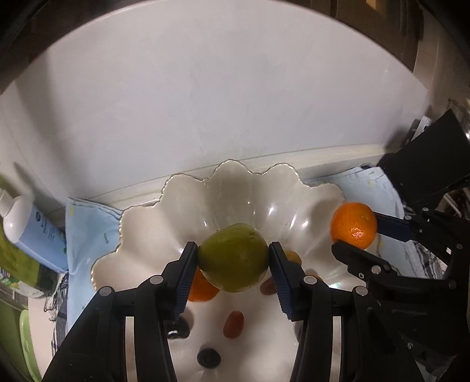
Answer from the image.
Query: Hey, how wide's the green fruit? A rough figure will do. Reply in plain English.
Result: Approximately 0.04 meters.
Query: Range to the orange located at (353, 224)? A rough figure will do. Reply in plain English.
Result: About 0.12 meters.
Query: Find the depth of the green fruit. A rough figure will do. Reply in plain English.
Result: Depth: 0.10 meters.
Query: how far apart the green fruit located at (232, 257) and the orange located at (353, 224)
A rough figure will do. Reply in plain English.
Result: Roughly 0.10 meters.
